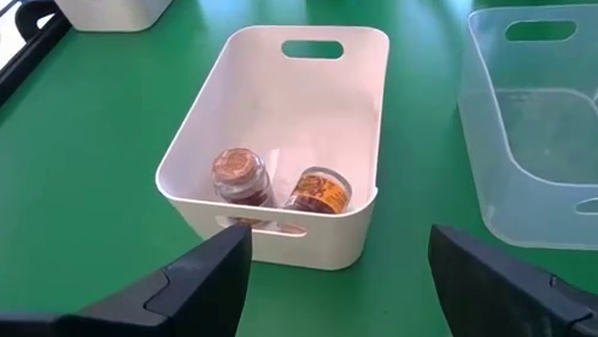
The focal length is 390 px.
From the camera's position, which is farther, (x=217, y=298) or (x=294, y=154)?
(x=294, y=154)

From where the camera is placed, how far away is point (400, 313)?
25.6cm

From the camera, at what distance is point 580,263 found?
0.27 m

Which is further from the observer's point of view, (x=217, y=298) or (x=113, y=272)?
(x=113, y=272)

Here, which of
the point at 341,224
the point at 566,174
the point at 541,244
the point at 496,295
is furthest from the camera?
the point at 566,174

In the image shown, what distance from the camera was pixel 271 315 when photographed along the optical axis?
26.3 cm

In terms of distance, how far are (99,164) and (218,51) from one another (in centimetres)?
20.2

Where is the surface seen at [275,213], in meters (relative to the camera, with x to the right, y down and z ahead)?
(-0.013, 0.025, 0.218)

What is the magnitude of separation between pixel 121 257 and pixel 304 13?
15.10 inches

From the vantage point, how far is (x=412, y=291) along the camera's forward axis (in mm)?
265

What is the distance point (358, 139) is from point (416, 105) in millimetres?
77

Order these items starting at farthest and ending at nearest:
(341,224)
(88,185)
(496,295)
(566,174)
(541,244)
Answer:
(88,185) > (566,174) > (541,244) > (341,224) > (496,295)

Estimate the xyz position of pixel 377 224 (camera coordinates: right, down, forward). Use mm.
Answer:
(61, 43, 303)

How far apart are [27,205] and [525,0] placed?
603 mm

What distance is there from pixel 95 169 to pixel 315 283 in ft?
0.79

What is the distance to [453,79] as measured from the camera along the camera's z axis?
1.337 feet

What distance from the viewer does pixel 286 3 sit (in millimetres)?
551

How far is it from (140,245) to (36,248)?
9.0 cm

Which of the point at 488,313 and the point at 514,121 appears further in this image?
the point at 514,121

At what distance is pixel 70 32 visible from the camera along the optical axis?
1.833 ft

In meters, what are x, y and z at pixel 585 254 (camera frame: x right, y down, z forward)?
(0.201, 0.060, 0.270)

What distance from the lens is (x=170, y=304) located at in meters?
0.06

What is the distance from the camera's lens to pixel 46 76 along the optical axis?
0.49 meters
